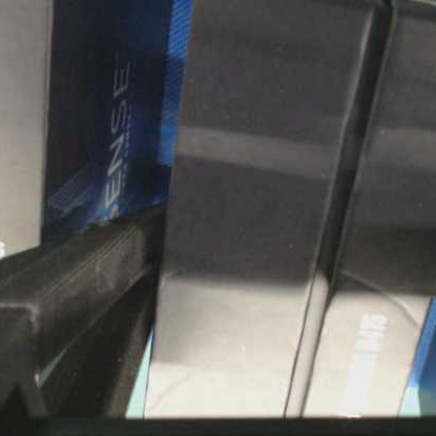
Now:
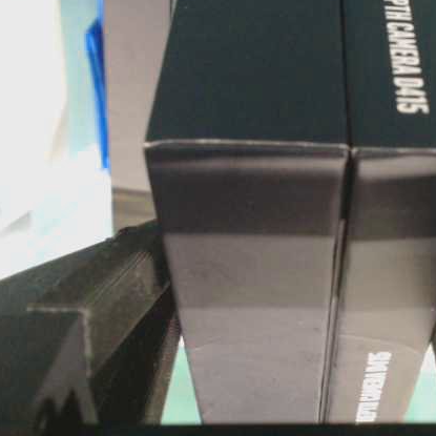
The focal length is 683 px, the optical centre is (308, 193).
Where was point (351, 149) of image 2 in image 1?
moved
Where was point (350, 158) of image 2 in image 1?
moved
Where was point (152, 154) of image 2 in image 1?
moved
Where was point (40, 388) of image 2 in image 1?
on the gripper
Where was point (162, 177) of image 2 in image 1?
moved
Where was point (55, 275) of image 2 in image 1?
on the gripper
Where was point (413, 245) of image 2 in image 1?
moved
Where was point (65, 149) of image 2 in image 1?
out of view
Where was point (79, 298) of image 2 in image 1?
on the gripper
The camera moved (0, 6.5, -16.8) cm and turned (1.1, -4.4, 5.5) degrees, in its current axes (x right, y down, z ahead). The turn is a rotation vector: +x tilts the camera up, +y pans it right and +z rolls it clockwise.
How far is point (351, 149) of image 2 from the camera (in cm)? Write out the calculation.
Same point in image 1: it moved, so can't triangulate
Depth by eye ≈ 9.0 cm
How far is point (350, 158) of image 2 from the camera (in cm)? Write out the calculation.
Same point in image 1: it moved, so can't triangulate
Depth by eye ≈ 9.0 cm
